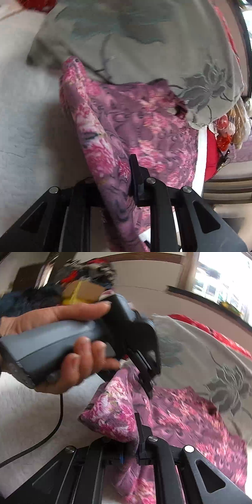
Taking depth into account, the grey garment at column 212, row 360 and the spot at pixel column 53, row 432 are 392 mm apart.
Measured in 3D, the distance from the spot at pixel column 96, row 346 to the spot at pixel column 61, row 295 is 798 mm.
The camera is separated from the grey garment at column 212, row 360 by 262 mm.
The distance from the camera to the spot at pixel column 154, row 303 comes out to 604 mm.
